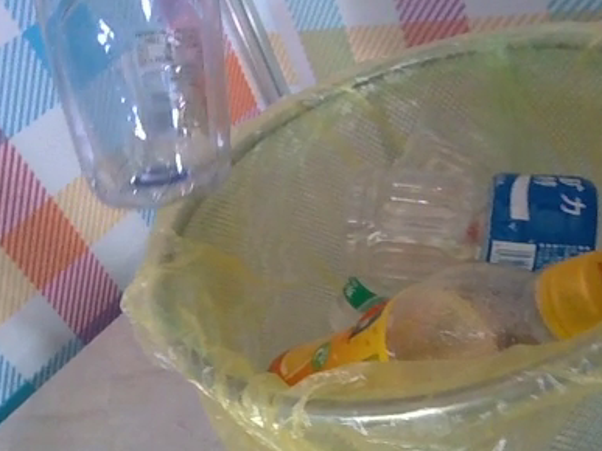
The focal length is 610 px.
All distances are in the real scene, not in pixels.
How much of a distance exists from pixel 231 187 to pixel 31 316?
51.4cm

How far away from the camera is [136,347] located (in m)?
0.723

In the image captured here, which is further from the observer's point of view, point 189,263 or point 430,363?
point 189,263

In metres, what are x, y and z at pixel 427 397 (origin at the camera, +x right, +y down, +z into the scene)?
(0.040, 0.055, 0.195)

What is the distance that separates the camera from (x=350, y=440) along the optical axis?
0.677 feet

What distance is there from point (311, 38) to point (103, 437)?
0.584 m

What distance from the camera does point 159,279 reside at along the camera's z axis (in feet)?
0.976

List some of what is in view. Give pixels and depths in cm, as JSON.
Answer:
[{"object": "bin", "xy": [430, 423], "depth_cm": 19.4}, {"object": "bottles", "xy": [490, 283], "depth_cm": 24.7}]

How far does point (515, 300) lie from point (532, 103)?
0.579 feet

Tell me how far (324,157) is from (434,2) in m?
0.379

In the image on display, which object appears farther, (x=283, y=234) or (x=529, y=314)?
(x=283, y=234)

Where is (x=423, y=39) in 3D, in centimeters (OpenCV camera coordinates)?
(14.1, -21.4, 74.7)

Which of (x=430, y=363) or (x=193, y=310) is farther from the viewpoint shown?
(x=193, y=310)

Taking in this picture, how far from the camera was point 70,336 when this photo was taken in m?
0.808

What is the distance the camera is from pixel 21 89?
706 mm

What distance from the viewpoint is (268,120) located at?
0.390 metres

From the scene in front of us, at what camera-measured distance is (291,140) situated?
39.8 cm

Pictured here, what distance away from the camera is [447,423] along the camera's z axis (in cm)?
19.4
